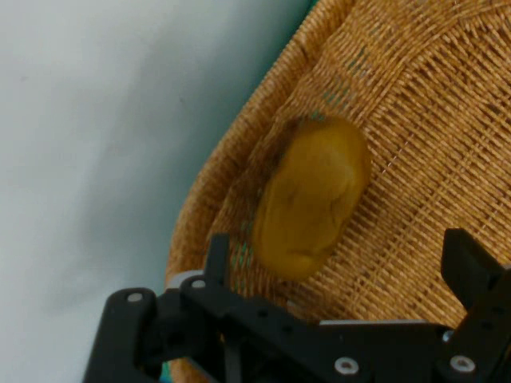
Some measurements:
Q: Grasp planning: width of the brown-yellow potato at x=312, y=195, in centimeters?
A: 4.6 cm wide.
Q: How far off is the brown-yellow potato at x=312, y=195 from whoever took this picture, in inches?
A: Somewhere near 9.7 in.
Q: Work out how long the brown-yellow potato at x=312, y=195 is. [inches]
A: Roughly 3.6 in at its longest.
